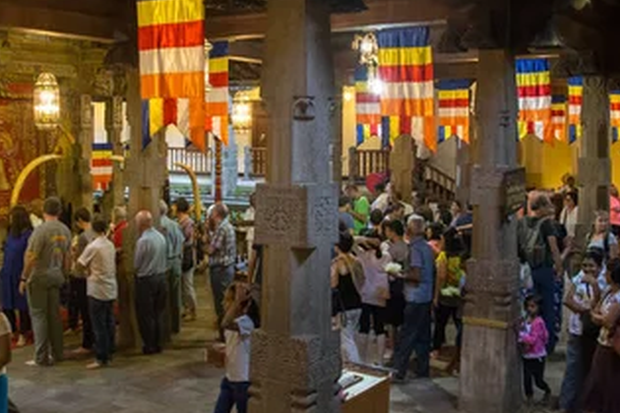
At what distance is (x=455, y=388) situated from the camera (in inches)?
392

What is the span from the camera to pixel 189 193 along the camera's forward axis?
89.8ft

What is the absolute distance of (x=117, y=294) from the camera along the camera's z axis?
10.7 metres

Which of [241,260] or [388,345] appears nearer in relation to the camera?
[388,345]

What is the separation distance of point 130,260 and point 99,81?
5436 millimetres

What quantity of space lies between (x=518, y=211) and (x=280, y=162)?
4.58 metres

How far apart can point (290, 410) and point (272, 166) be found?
1706mm

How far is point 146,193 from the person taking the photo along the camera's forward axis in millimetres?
10966

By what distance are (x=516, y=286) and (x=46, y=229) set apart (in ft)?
19.3

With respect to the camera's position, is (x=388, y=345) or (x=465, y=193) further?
(x=465, y=193)

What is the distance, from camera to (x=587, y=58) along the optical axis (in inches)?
512

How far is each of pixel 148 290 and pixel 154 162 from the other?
1.78m

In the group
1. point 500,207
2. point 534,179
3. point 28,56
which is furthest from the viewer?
point 534,179

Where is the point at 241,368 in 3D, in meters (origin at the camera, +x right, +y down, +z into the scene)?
(-0.58, 1.34, 6.60)

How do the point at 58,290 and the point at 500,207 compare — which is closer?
the point at 500,207

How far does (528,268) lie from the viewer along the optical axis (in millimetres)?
10074

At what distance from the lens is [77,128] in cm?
1538

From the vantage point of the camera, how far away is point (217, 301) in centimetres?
1155

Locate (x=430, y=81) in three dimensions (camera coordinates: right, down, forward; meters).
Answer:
(1.73, -1.82, 11.40)

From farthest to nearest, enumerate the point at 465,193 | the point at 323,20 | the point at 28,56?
the point at 465,193 → the point at 28,56 → the point at 323,20

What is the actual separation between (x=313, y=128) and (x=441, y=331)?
21.0ft

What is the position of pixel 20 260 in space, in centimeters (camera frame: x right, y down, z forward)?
(-403, 75, 1085)

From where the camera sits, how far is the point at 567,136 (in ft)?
73.1
